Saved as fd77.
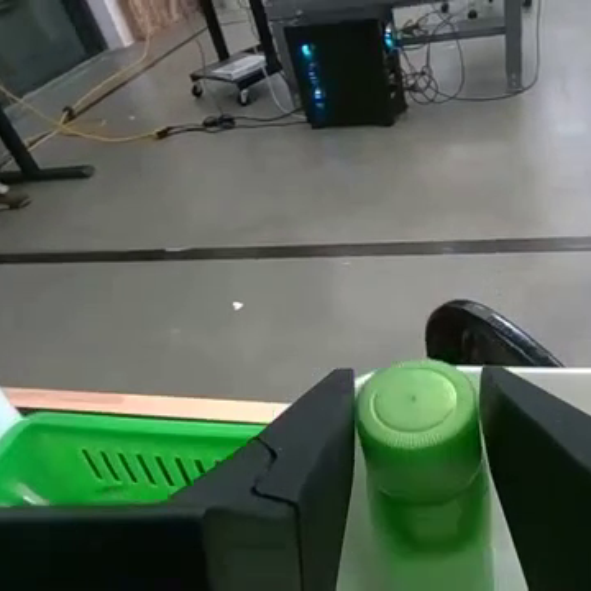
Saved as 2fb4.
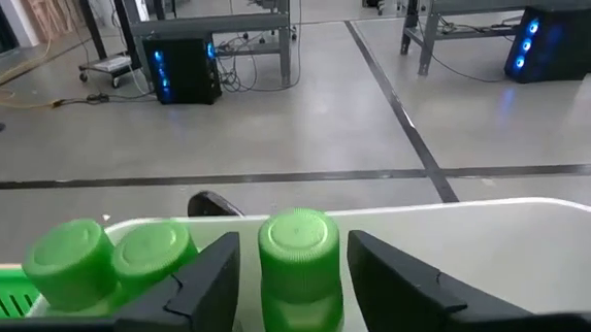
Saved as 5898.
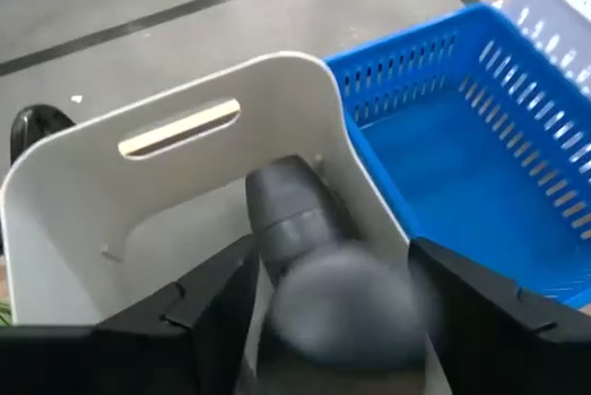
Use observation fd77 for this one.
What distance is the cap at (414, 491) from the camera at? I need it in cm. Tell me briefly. 9.7 centimeters, roughly.
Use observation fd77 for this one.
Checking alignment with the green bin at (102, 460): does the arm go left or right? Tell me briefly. Left, as far as I can tell.
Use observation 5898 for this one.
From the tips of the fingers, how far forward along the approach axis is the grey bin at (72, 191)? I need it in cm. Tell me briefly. Roughly 5.3 centimeters.
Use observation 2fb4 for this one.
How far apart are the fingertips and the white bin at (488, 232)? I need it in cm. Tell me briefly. 7.5 centimeters, roughly.
